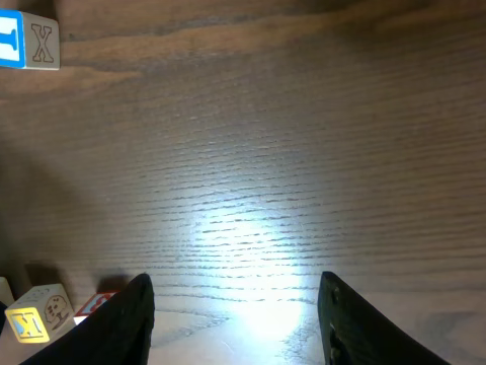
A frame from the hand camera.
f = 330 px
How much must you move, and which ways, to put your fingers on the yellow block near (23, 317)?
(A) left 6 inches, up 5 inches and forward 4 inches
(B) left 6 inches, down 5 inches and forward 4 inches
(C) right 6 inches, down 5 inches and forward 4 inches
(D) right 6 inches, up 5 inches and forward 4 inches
B
